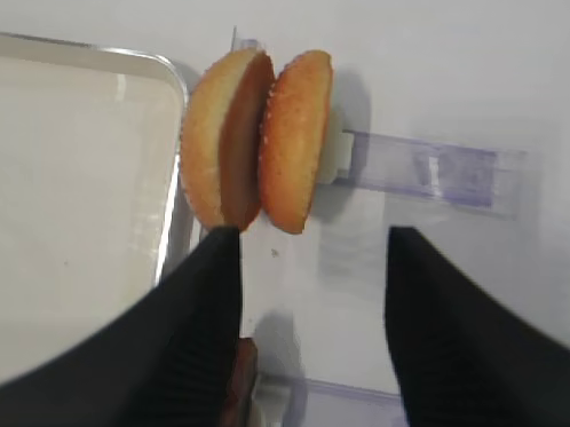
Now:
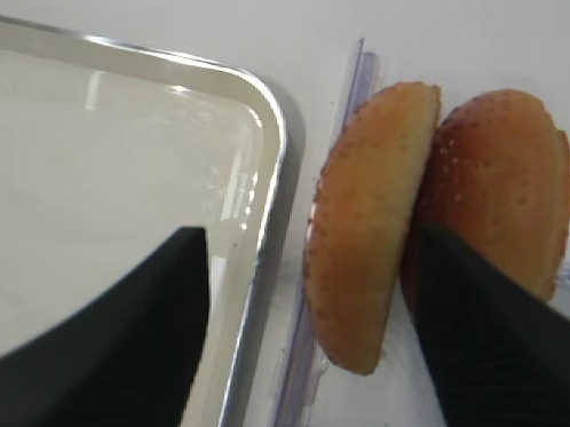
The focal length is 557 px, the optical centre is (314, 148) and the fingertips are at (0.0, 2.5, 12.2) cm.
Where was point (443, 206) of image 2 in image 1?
[264, 123]
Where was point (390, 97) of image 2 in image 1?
[226, 56]
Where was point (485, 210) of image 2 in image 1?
[280, 119]
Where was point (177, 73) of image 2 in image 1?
[117, 62]
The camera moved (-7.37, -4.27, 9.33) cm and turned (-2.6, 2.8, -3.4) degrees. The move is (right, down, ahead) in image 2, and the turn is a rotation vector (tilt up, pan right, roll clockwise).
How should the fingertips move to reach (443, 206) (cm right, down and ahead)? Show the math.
Match in image 1: (264, 123)
Lens distortion: small
With the camera's turn undone = (264, 123) rotated by (2.6, -2.8, 3.4) degrees = (239, 94)
Parallax in x = 239 - 443 = -204 px
Pixels from centre = 239 - 314 = -75 px
Depth = (focal length * move right - pixels from centre * move ahead) / parallax = (557 * (-7.37) - (-75) * 9.33) / (-204) = (-4105.09 - (-699.75)) / (-204) = -3405.34 / (-204) = 16.7 cm
Right of the camera = (x - centre x) * depth / focal length = (443 - 314) * 16.7 / 557 = 3.9 cm
Down from the camera = (y - centre y) * depth / focal length = (206 - 148) * 16.7 / 557 = 1.7 cm
From the fingertips = (right, down, depth) - fingertips = (3.9, 1.7, 16.7) - (0.0, 2.5, 12.2) = (3.9, -0.8, 4.5) cm
Between the fingers? no
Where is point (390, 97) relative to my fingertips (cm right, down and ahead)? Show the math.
Match in image 1: (226, 56)
Lens distortion: small
With the camera's turn undone = (226, 56) rotated by (2.6, -2.8, 3.4) degrees = (203, 23)
Parallax in x = 203 - 390 = -187 px
Pixels from centre = 203 - 314 = -111 px
Depth = (focal length * move right - pixels from centre * move ahead) / parallax = (557 * (-7.37) - (-111) * 9.33) / (-187) = (-4105.09 - (-1035.63)) / (-187) = -3069.46 / (-187) = 16.4 cm
Right of the camera = (x - centre x) * depth / focal length = (390 - 314) * 16.4 / 557 = 2.2 cm
Down from the camera = (y - centre y) * depth / focal length = (97 - 148) * 16.4 / 557 = -1.5 cm
From the fingertips = (right, down, depth) - fingertips = (2.2, -1.5, 16.4) - (0.0, 2.5, 12.2) = (2.2, -4.0, 4.2) cm
Between the fingers? no
